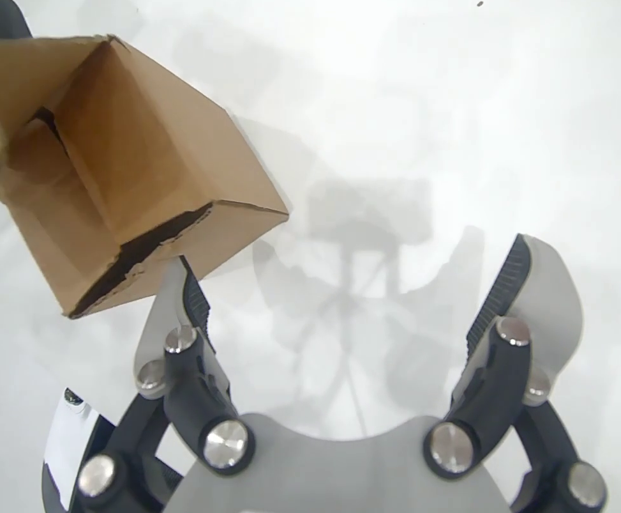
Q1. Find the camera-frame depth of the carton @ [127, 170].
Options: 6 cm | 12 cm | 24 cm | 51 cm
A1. 12 cm

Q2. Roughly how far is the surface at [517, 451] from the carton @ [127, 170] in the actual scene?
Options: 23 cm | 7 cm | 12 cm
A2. 23 cm

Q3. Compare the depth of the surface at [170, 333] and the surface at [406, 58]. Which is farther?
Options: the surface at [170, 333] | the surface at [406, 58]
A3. the surface at [406, 58]

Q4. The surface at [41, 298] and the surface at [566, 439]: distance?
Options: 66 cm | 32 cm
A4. 32 cm

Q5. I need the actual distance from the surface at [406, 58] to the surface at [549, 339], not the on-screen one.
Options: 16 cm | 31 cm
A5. 16 cm

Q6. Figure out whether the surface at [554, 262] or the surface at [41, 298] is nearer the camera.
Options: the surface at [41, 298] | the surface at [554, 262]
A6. the surface at [554, 262]

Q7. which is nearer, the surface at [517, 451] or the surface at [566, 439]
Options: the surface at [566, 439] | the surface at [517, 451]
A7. the surface at [566, 439]

